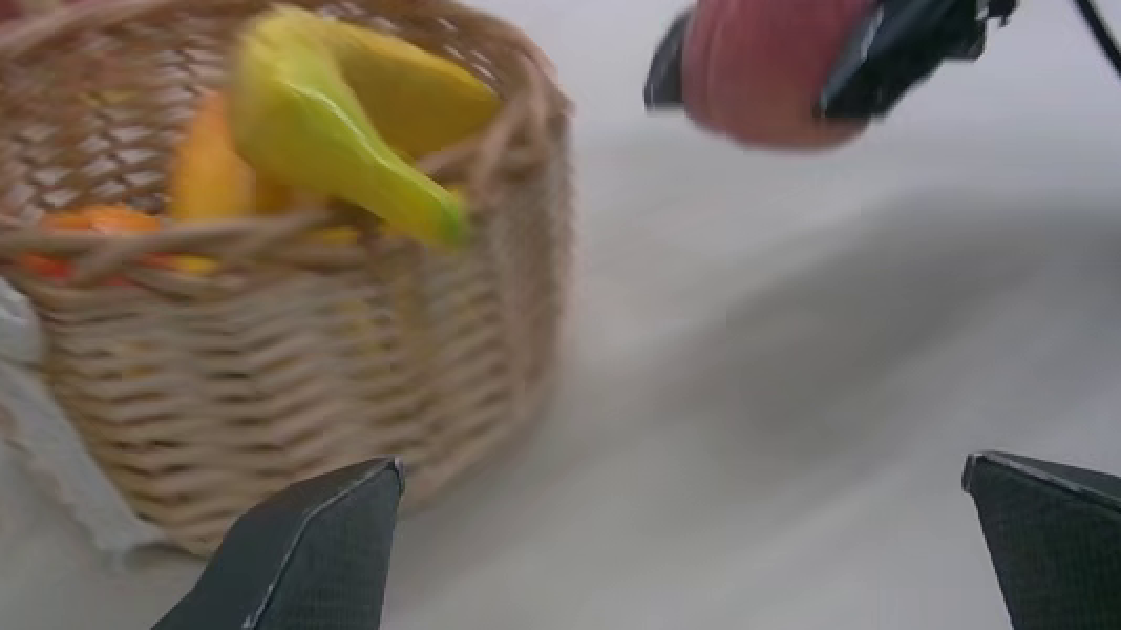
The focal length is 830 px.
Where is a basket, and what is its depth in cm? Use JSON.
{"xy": [290, 366], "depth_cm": 18.3}
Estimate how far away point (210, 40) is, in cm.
29.0
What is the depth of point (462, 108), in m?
0.268
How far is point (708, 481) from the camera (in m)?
0.257
